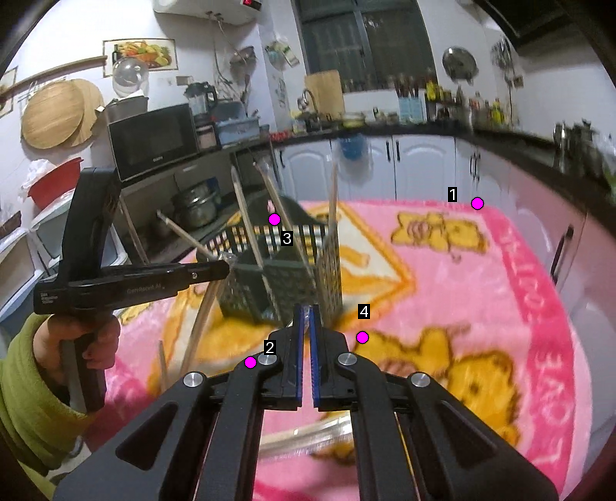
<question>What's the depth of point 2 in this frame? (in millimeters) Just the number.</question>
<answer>76</answer>
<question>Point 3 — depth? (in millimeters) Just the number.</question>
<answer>305</answer>
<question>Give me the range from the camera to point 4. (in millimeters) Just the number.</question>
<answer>266</answer>
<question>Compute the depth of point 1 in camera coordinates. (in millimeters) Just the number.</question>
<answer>855</answer>
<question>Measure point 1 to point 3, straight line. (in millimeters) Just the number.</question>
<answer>1007</answer>
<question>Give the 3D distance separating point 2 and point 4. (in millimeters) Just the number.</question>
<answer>218</answer>
